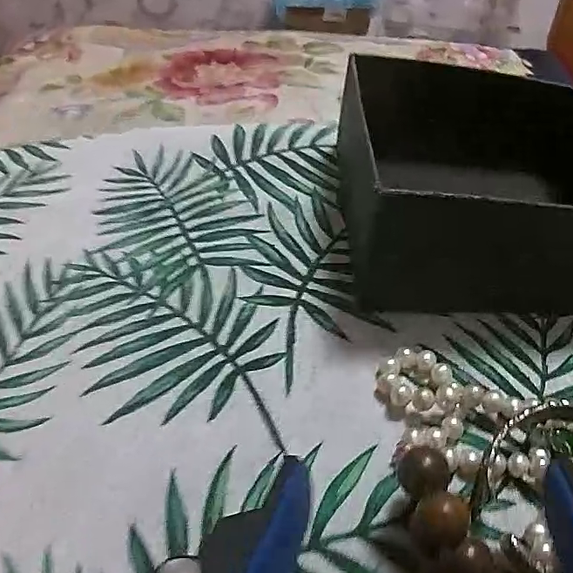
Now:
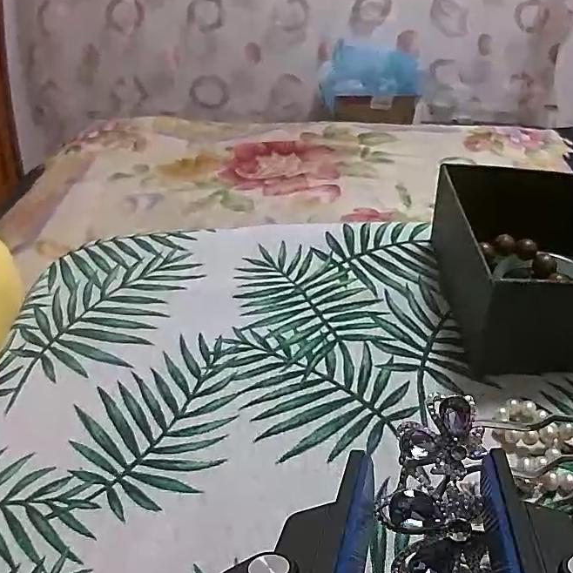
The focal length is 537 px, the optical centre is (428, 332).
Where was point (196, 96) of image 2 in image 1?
[143, 4]
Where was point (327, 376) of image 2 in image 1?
[179, 311]
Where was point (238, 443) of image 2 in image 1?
[65, 397]
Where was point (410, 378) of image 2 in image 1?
[280, 314]
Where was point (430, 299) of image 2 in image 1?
[322, 215]
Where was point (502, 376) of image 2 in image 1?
[395, 314]
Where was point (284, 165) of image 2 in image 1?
[222, 74]
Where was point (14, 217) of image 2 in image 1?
out of view
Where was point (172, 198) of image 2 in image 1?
[102, 108]
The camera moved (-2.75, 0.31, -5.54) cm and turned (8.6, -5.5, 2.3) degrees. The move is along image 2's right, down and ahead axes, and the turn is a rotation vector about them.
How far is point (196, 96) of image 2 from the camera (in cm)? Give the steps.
Same point in image 1: (143, 4)
Lens distortion: too large to triangulate
Depth by eye ~ 178.3 cm
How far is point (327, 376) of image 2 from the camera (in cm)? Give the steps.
Same point in image 1: (179, 311)
Lens distortion: too large to triangulate
Depth by eye ~ 24.9 cm
